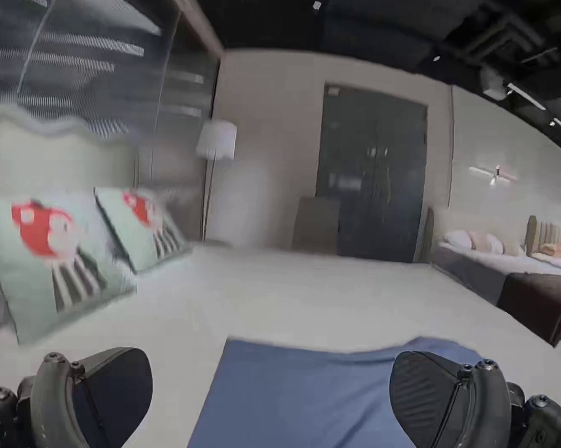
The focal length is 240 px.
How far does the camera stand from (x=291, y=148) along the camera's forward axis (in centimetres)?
281.5

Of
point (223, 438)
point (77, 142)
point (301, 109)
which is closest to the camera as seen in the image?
point (223, 438)

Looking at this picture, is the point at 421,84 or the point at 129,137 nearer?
the point at 129,137

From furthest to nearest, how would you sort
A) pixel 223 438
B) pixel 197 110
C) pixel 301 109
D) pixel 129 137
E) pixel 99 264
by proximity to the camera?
pixel 301 109 > pixel 197 110 > pixel 129 137 > pixel 99 264 > pixel 223 438

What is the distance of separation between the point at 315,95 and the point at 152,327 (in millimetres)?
3006

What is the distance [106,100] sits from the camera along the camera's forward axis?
104.1 centimetres

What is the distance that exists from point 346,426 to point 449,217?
124.07 inches

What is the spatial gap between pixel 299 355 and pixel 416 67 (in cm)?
359.8

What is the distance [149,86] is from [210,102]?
1.334 metres

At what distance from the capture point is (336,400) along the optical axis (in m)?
0.333

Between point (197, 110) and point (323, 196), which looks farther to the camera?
point (323, 196)

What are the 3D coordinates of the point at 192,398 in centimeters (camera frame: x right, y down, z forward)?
(-14.6, 28.9, 31.0)

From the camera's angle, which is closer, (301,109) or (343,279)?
(343,279)

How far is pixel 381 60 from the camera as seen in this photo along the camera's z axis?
99.85 inches

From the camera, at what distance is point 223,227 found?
290.0 cm

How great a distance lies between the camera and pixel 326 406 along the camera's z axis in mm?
319

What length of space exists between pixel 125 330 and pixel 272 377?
36.3 cm

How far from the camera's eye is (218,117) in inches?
110.11

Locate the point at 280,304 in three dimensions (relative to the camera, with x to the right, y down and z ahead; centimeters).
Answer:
(0.2, 24.9, 71.4)

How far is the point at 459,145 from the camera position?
266.7 centimetres

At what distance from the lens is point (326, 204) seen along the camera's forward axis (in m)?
2.074

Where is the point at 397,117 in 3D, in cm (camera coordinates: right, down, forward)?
(152.1, -140.5, 270.9)

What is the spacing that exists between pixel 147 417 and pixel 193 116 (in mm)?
2629
